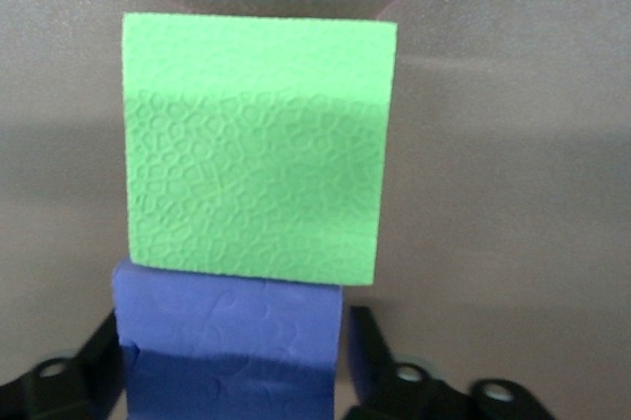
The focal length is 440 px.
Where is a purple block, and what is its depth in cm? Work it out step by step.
Location: (228, 346)
Edge pixels: (123, 347), (338, 347)
Span in pixels = 338 - 123 = 215 px
Actual span ≈ 5.6 cm
Distance from the camera = focal length × actual span / span in pixels = 440 × 5.6 / 215 = 11.5 cm
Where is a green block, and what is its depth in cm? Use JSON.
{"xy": [258, 147], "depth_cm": 10.0}
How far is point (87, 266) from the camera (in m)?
0.178
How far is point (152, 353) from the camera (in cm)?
11.5
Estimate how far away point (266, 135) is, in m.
0.099
